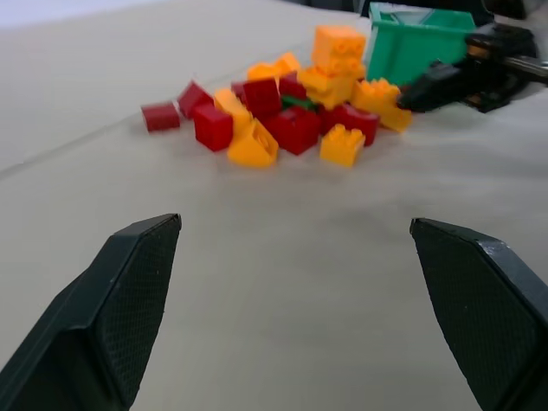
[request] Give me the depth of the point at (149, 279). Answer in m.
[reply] 0.076 m
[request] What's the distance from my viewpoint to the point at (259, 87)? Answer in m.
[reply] 0.294 m
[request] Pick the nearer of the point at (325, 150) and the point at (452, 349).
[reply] the point at (452, 349)
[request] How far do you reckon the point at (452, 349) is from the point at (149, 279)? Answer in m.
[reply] 0.071 m
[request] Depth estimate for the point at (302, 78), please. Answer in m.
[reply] 0.293 m
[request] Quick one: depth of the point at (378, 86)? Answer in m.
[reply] 0.318 m
